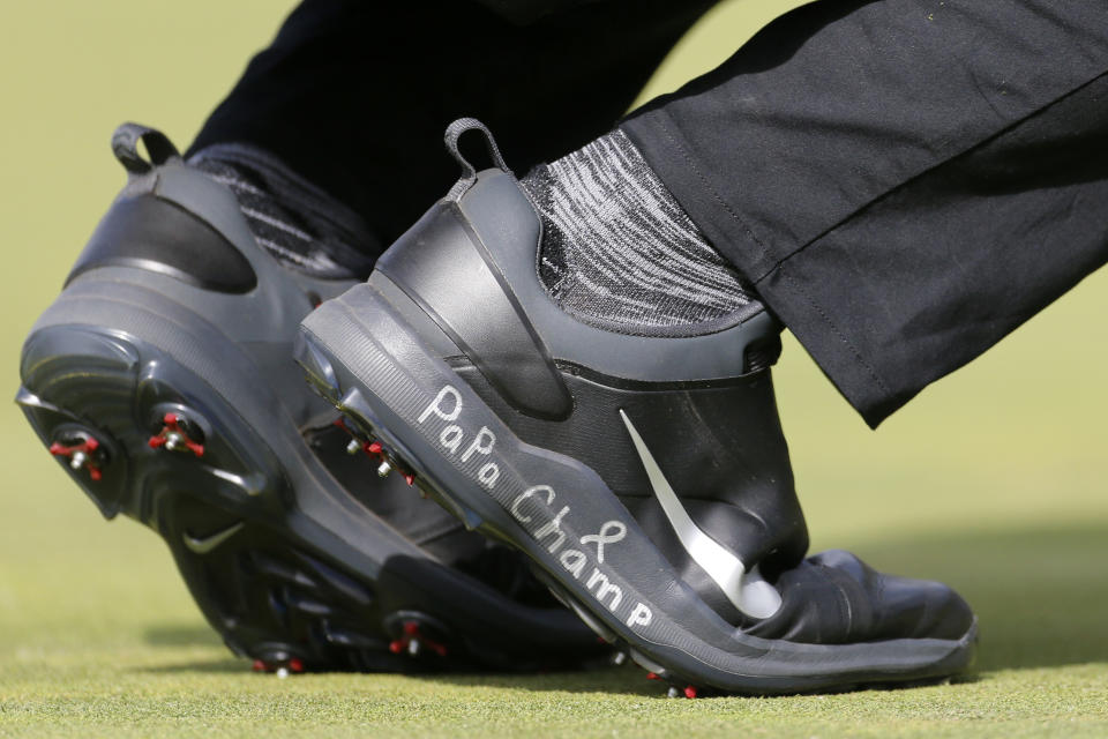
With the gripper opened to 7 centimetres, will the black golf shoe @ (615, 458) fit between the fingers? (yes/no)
no
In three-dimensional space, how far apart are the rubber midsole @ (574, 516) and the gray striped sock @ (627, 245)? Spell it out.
eleven centimetres
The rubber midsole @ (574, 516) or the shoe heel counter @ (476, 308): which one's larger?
the rubber midsole
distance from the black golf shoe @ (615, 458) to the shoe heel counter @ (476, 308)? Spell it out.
eight centimetres
